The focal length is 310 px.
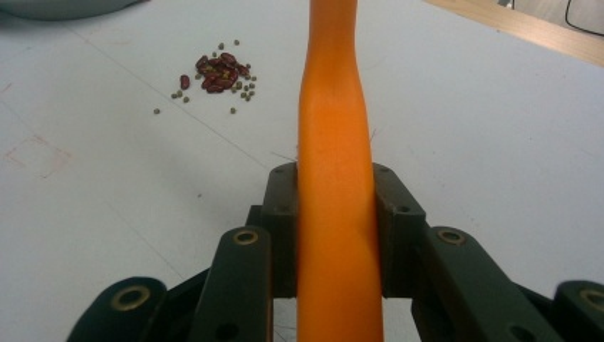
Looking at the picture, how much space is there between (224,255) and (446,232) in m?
0.052

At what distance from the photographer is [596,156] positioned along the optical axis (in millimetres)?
246

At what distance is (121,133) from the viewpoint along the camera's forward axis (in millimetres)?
245

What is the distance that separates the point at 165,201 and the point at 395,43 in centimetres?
26.9

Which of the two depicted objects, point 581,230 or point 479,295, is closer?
point 479,295

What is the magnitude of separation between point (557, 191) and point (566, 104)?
102 millimetres

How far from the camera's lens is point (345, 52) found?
0.385 feet

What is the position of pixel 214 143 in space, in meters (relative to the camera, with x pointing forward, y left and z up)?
(0.243, 0.068, 0.023)

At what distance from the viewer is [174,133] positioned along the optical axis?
0.811ft

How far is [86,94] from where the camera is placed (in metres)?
0.267

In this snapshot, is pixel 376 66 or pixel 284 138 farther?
pixel 376 66

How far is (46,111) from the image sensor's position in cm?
25.5

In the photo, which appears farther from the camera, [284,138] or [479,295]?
[284,138]

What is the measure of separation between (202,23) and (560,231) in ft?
1.204

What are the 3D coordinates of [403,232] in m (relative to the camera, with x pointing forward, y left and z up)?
(0.076, -0.026, -0.015)

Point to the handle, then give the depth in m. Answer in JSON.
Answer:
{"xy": [335, 177], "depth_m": 0.092}

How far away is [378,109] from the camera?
269mm

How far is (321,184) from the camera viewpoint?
0.091 meters
